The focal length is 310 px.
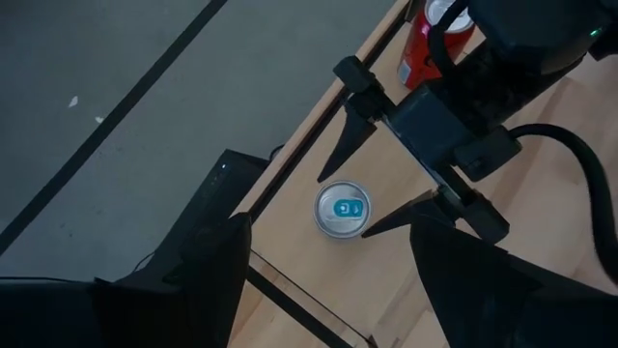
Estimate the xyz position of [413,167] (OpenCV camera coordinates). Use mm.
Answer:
(137, -13, 416)

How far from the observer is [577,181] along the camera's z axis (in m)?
0.444

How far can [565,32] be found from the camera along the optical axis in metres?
0.146

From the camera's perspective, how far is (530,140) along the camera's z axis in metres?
0.462

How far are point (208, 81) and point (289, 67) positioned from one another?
38.8 centimetres

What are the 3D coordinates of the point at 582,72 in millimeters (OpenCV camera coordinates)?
(425, -165, 484)

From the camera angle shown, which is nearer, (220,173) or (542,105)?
(542,105)

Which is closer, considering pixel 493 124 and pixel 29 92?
pixel 493 124

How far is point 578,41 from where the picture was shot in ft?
0.483

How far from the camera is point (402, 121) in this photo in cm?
22.9

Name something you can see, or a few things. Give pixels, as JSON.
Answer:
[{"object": "red can", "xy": [425, 48]}]

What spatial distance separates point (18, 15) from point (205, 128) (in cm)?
122.5

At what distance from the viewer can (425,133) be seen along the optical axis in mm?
223

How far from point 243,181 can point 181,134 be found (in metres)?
0.731

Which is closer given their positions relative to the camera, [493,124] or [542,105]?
[493,124]

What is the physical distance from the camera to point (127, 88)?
1481 millimetres

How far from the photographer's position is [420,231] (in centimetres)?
10.2

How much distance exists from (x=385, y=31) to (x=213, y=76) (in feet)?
3.808
